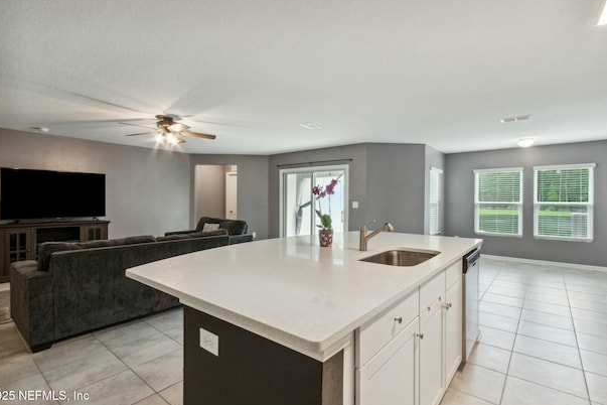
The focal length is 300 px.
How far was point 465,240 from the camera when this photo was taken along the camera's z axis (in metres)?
2.80

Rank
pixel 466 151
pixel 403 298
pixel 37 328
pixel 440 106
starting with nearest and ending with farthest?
pixel 403 298, pixel 37 328, pixel 440 106, pixel 466 151

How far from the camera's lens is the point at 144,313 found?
3.04 metres

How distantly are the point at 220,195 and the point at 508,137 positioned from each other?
7.21 m

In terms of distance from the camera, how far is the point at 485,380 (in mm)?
2190

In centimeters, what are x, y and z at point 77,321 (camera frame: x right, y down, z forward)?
(-202, 106, 261)

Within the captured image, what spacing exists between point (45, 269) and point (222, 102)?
7.44 feet

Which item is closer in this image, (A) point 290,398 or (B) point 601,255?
(A) point 290,398

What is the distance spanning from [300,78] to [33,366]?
3121mm

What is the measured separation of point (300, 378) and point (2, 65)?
10.6 feet

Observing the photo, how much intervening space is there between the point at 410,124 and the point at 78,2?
3.80 metres

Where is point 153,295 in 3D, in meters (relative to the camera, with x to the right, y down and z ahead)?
(-1.58, 0.98, 3.10)

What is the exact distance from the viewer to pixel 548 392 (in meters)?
2.05

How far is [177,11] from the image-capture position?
66.2 inches

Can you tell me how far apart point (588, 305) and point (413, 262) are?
299 centimetres

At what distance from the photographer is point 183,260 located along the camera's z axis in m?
1.73

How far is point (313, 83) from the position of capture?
2708mm

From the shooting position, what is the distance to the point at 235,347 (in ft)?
3.88

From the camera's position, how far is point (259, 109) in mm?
3513

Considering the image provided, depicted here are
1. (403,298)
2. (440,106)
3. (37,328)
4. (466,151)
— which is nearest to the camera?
(403,298)

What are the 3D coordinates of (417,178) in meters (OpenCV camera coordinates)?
(2.17, -0.46, 5.67)

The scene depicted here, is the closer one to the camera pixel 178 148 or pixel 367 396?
pixel 367 396

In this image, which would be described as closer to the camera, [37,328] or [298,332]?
[298,332]
